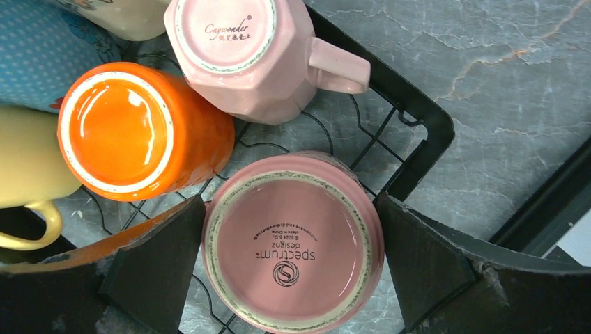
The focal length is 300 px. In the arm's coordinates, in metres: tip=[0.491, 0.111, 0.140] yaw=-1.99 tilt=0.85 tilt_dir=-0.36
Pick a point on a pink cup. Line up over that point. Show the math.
Pink cup: at (292, 247)
Spot straight below the gripper: (290, 201)
Gap right in the image ≈ 0.002 m
Gap up in the image ≈ -0.018 m
Image right, in the arm's axes = (cos(yaw), sin(yaw)) = (cos(-1.99), sin(-1.99)) = (-0.407, -0.913)
Image up, in the arm's axes = (-sin(yaw), cos(yaw)) = (0.913, -0.407)
Move = gap right × image right + gap up × image up = 0.002 × (-0.407, -0.913) + (-0.018) × (0.913, -0.407) = (-0.017, 0.005) m
Goal = tip + move = (0.491, 0.111) + (-0.017, 0.005) = (0.474, 0.116) m
Distance to move = √((-0.017)² + 0.005²) = 0.018 m
Lined up already (within 0.02 m)? 0.018 < 0.02, so yes
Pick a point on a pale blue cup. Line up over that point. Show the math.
Pale blue cup: at (54, 44)
Spot straight below the gripper: (290, 201)
Gap right in the image ≈ -0.161 m
Gap up in the image ≈ 0.096 m
Image right, in the arm's axes = (cos(yaw), sin(yaw)) = (cos(-1.99), sin(-1.99)) = (-0.407, -0.913)
Image up, in the arm's axes = (-sin(yaw), cos(yaw)) = (0.913, -0.407)
Move = gap right × image right + gap up × image up = -0.161 × (-0.407, -0.913) + 0.096 × (0.913, -0.407) = (0.153, 0.108) m
Goal = tip + move = (0.491, 0.111) + (0.153, 0.108) = (0.644, 0.219) m
Distance to move = √(0.153² + 0.108²) = 0.187 m
Lined up already (within 0.02 m)? 0.187 ≥ 0.02, so no
